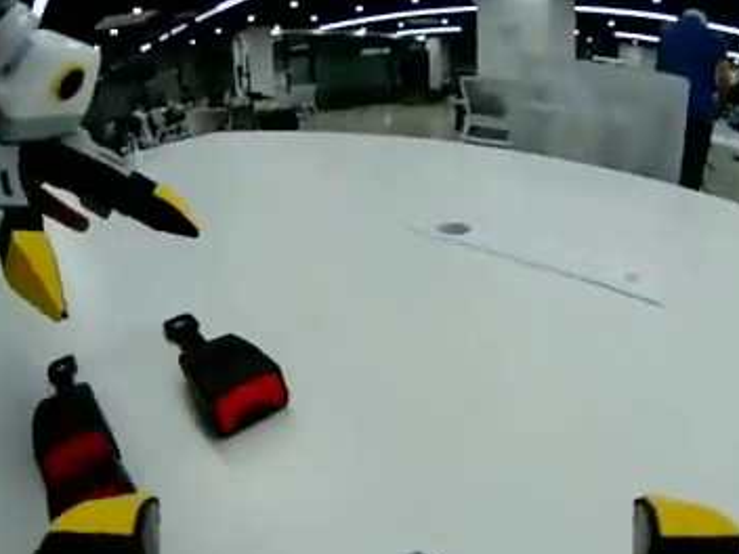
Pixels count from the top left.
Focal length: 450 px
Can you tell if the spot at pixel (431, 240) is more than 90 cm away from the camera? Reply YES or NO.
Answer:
NO
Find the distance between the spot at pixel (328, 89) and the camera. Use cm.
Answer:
590
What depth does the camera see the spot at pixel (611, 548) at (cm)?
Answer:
15
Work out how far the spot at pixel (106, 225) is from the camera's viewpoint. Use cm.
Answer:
64
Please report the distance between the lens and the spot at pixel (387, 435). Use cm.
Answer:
23
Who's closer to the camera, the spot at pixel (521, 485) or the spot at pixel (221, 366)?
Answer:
spot at pixel (521, 485)
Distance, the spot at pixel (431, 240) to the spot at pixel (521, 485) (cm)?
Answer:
33
